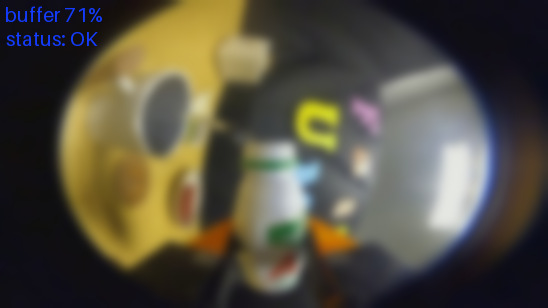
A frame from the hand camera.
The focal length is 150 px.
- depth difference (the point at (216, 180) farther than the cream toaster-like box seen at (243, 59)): 34.3 centimetres
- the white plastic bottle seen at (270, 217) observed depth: 8.2 centimetres
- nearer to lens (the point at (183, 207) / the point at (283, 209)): the point at (283, 209)
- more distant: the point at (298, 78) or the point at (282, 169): the point at (298, 78)
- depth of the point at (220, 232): 9.7 centimetres
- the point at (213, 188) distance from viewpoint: 68.9 centimetres
